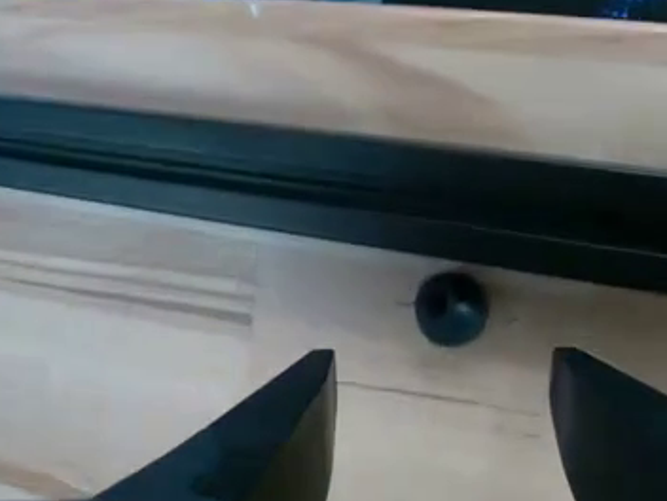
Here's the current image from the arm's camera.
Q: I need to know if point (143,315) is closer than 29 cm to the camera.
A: Yep.
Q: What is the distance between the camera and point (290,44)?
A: 11.7 cm.
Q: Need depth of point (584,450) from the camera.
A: 8.6 cm.
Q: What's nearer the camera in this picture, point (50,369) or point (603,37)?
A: Point (603,37).
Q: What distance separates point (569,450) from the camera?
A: 9.2 cm.
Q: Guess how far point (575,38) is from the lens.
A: 10.0 cm.
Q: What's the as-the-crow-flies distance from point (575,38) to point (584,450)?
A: 6.6 cm.
